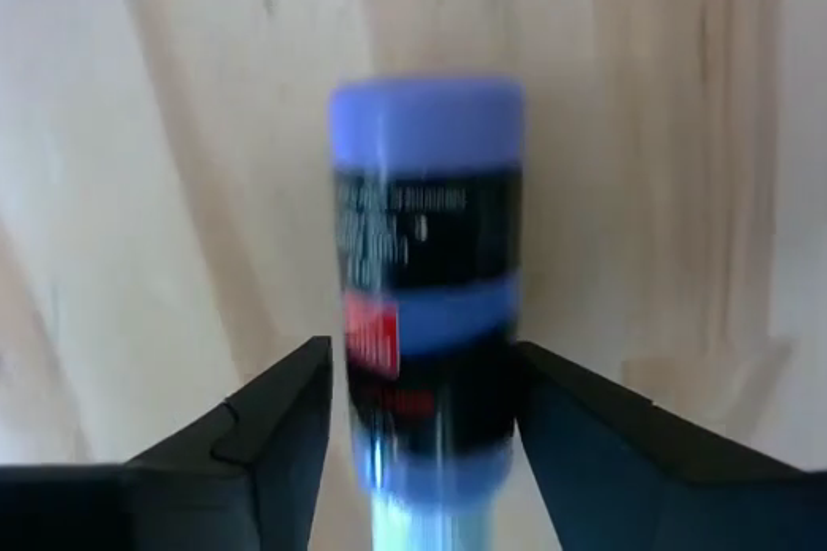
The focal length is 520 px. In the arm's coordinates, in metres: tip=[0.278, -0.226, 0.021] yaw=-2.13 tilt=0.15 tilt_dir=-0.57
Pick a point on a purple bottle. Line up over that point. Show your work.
Purple bottle: at (425, 130)
Going straight down, the gripper lands at: (422, 360)
Error right in the image ≈ -0.002 m
Error up in the image ≈ 0.046 m
Image right, in the arm's axes = (cos(yaw), sin(yaw)) = (cos(-2.13), sin(-2.13)) = (-0.531, -0.848)
Image up, in the arm's axes = (-sin(yaw), cos(yaw)) = (0.848, -0.531)
Move = error right × image right + error up × image up = -0.002 × (-0.531, -0.848) + 0.046 × (0.848, -0.531) = (0.040, -0.023) m
Goal = tip + move = (0.278, -0.226) + (0.040, -0.023) = (0.318, -0.249) m
Length of the move = √(0.040² + (-0.023)²) = 0.046 m
Lined up to begin with (within 0.02 m)? 0.046 ≥ 0.02, so no
